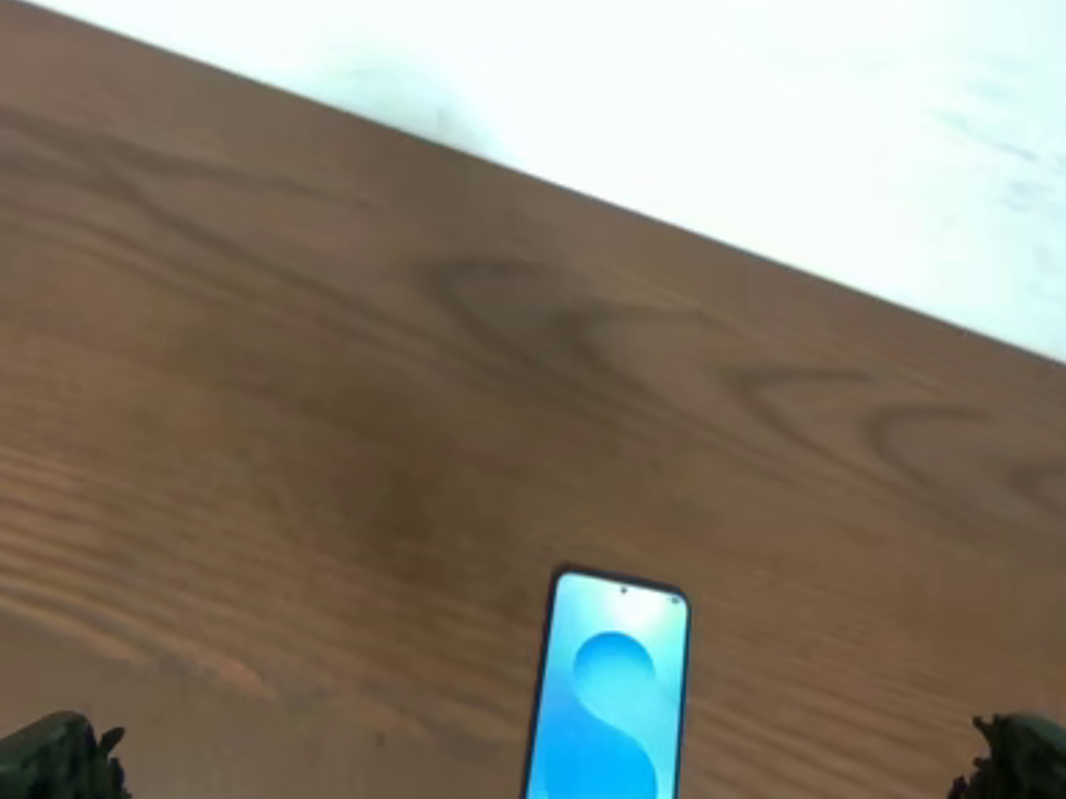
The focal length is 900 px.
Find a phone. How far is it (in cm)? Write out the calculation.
Position in the image: (610, 709)
Edges: (531, 734), (678, 752)
Apparent span = √((678 - 531)² + (752 - 734)²) = 148 px
Actual span ≈ 7.5 cm
Distance from the camera = focal length × actual span / apparent span = 900 × 7.5 / 148 = 45.6 cm
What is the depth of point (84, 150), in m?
0.511
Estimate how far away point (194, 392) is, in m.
0.468
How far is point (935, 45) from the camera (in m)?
0.452
